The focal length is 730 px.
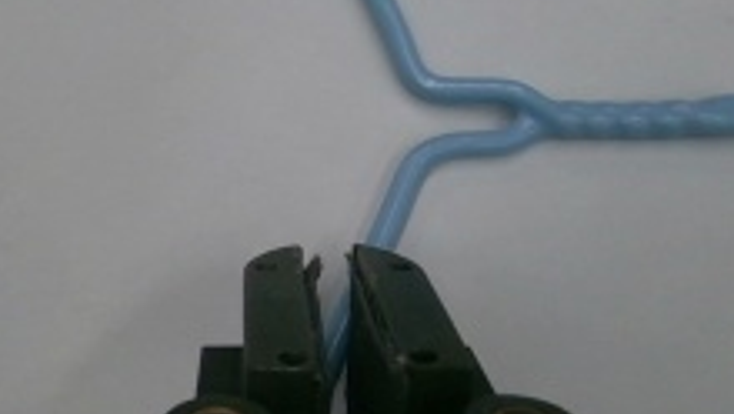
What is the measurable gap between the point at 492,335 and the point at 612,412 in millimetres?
20

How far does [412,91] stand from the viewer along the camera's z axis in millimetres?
126

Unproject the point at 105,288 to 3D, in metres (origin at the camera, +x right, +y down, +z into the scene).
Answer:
(-0.042, 0.013, 0.112)

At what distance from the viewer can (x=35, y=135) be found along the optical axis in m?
0.120

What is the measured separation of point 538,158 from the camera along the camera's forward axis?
0.124 meters

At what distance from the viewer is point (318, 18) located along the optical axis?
0.130 m

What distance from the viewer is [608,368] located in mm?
113

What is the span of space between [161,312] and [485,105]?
6.4 centimetres

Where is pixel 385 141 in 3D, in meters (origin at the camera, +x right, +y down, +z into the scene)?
(0.002, -0.011, 0.123)

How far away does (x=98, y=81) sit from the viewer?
0.124 m

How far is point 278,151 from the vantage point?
0.399 feet

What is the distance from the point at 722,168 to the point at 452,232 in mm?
44

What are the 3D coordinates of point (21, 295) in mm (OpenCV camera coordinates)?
(-56, 14, 111)

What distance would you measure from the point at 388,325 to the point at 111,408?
53 mm

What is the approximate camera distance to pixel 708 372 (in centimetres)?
11.4

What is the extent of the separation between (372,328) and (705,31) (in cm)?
8.7

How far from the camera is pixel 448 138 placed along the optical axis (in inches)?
4.84
